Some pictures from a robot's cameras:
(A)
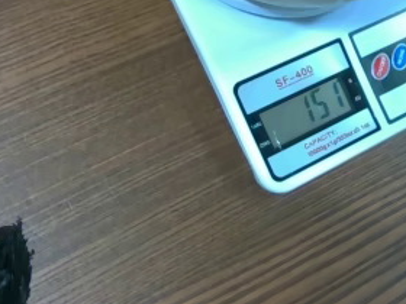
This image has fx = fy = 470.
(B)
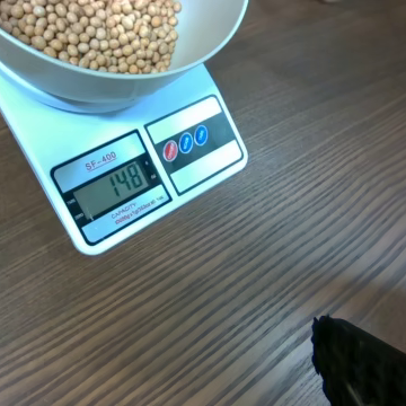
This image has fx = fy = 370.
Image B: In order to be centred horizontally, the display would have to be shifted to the right.
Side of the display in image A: right.
